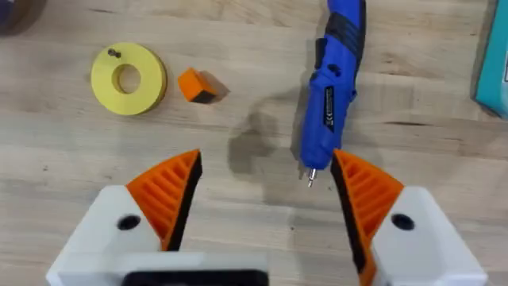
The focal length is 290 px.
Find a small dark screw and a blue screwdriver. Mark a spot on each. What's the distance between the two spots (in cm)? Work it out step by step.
Small dark screw: pixel (117, 54), depth ≈ 35.4 cm
Blue screwdriver: pixel (337, 79), depth ≈ 32.7 cm
Offset across the image ≈ 26.4 cm
Depth offset = 35.4 - 32.7 = 2.7 cm
Straight-line distance = √(offset across the image² + depth offset²) = √(26.4² + 2.7²) = 26.5 cm
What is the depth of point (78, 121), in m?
0.381
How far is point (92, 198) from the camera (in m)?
0.391
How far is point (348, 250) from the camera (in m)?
0.387
